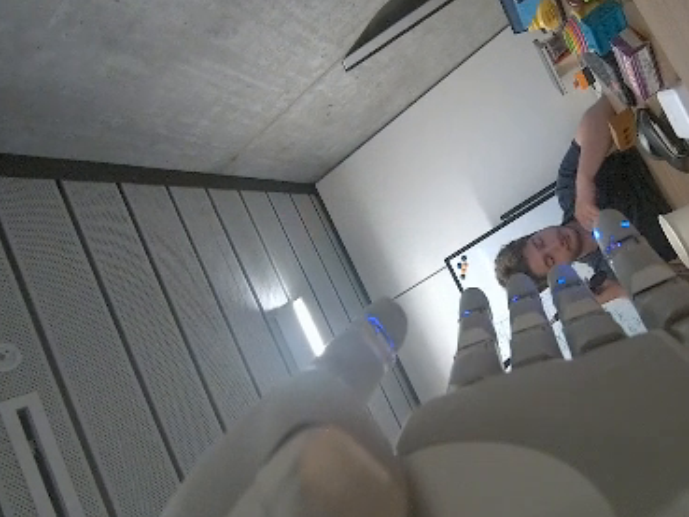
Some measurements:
When you look at this photo, can you tell me which of the two, pixel (168, 417) or pixel (256, 271), is positioned farther away from the camera that took it?
(A) pixel (168, 417)
(B) pixel (256, 271)
-> B
At what distance from the camera does pixel (127, 60) appear?
(A) 2.27 m
(B) 1.40 m
-> B
Say the depth of pixel (14, 224).
(A) 1.46 m
(B) 0.62 m
(C) 0.95 m
(D) 0.40 m
-> A
What distance separates pixel (652, 58) from the camera?
(A) 0.07 m
(B) 0.14 m
(C) 0.28 m
(D) 0.56 m
-> D
How much is the distance from pixel (168, 417) to pixel (652, 58)?
(A) 5.80 m
(B) 1.58 m
(C) 3.02 m
-> B
Need to know the nearer one: pixel (320, 157) or pixel (682, 152).
(A) pixel (682, 152)
(B) pixel (320, 157)
-> A
In the actual world, pixel (682, 152) is how far from pixel (14, 224)?
(A) 0.53 m
(B) 0.97 m
(C) 1.75 m
-> C
